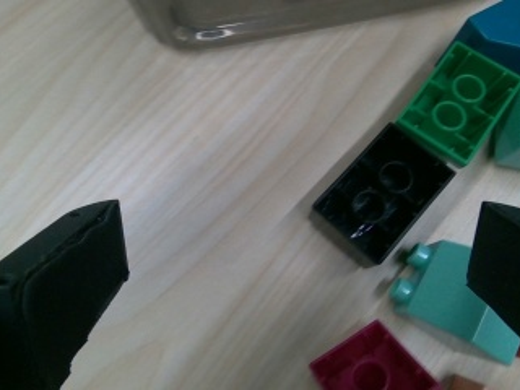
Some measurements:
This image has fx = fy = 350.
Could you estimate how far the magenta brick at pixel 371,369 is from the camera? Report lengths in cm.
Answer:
12 centimeters.
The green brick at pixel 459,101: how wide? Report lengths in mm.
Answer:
32 millimeters.
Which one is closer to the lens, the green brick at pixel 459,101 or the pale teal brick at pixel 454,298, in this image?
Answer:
The pale teal brick.
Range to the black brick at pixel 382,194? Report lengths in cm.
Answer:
14 centimeters.
